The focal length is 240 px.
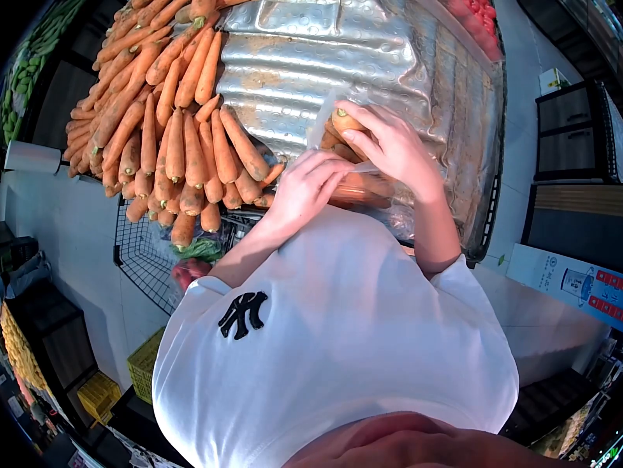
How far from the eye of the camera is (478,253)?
0.620 metres

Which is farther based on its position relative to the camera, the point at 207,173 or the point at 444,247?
the point at 207,173

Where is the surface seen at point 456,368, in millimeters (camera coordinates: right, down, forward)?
(142, 136, 179)

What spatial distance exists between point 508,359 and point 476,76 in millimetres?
815

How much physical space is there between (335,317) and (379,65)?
1.576ft

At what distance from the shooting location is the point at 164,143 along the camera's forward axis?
0.438 meters

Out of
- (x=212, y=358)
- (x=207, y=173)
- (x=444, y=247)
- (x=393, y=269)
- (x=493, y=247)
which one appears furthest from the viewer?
(x=493, y=247)

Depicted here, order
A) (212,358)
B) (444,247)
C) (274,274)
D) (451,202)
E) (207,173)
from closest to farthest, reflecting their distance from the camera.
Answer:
(212,358) → (274,274) → (444,247) → (207,173) → (451,202)

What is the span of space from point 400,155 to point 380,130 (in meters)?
0.041

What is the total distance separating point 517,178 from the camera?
1.519 meters

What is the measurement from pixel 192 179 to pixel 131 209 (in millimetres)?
185

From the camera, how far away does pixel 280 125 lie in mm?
515

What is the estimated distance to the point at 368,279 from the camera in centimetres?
29.2

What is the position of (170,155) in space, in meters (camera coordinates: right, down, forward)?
(-0.294, -0.158, 0.415)

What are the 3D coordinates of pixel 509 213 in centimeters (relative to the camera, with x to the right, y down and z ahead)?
(172.1, -17.9, 156.2)

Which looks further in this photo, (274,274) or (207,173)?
(207,173)

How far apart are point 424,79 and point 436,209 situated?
0.322 metres

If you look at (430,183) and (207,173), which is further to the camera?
(207,173)

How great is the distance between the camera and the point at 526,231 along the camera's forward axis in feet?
4.968

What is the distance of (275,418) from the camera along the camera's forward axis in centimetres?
14.5

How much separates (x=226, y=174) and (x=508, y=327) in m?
2.909

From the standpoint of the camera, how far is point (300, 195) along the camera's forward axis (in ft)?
1.018

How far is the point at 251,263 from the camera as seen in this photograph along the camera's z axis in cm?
36.8
